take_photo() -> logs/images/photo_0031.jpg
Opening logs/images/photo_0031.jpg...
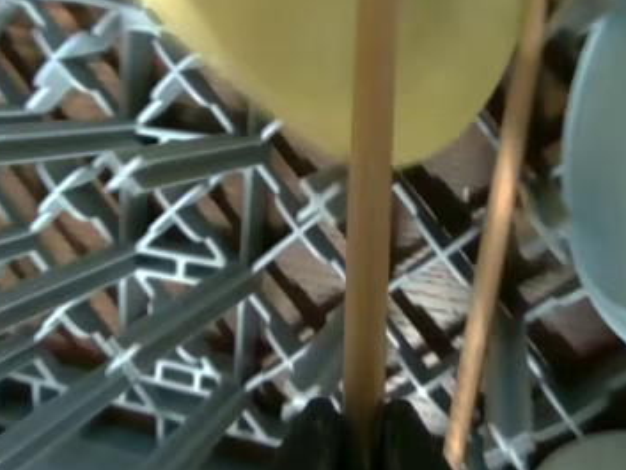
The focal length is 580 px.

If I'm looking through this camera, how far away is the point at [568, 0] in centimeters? 13.6
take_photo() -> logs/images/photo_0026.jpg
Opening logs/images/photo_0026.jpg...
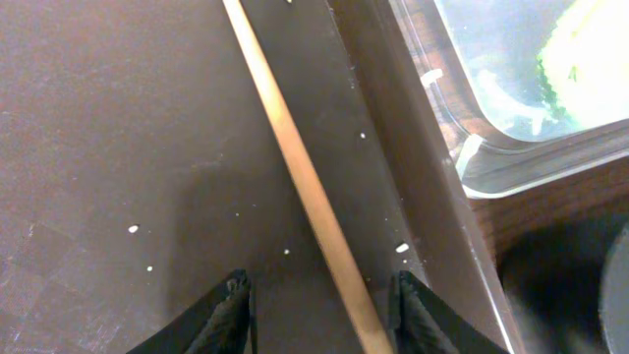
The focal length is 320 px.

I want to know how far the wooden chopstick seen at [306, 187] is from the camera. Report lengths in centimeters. 10.0
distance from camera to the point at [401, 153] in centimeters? 10.4
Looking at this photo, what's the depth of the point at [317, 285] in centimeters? 9.9
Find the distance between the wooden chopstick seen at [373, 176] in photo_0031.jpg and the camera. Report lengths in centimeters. 8.9
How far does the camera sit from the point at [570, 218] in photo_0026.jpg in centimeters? 10.8
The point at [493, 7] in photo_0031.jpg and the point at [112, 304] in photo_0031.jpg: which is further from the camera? point at [112, 304] in photo_0031.jpg
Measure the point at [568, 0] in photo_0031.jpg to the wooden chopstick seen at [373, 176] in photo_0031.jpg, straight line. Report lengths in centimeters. 8.5
